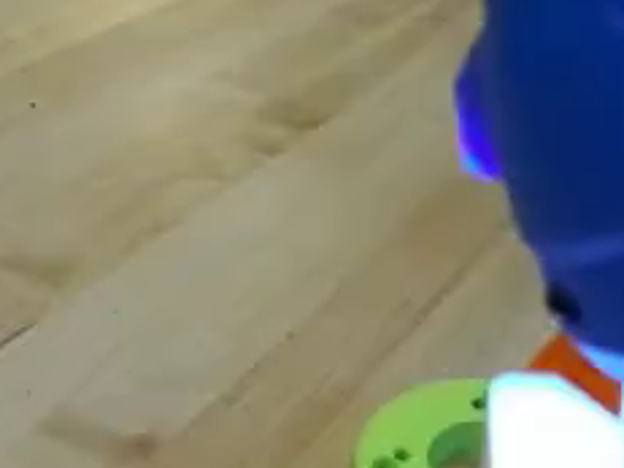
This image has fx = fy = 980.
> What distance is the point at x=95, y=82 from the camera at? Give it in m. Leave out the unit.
0.617
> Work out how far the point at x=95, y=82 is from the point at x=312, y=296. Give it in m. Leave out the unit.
0.239
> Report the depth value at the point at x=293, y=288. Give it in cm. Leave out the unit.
45.8
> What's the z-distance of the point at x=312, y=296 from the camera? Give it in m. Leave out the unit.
0.455
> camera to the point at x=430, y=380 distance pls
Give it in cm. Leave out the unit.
41.0
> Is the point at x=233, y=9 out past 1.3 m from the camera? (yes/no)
no
